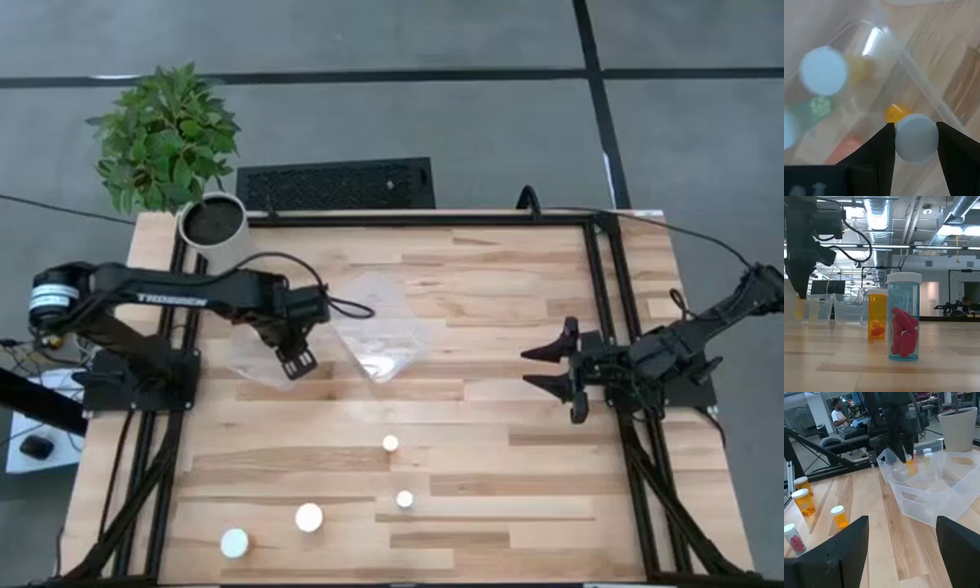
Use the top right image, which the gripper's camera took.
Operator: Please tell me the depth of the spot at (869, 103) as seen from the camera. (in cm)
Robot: around 16.9 cm
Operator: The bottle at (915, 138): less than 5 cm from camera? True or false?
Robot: false
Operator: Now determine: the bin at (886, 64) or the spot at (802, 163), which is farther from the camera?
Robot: the spot at (802, 163)
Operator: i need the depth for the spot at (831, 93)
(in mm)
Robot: around 102 mm
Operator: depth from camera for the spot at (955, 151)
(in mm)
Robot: around 72 mm
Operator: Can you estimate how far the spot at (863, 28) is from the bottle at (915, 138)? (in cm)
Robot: around 10.9 cm
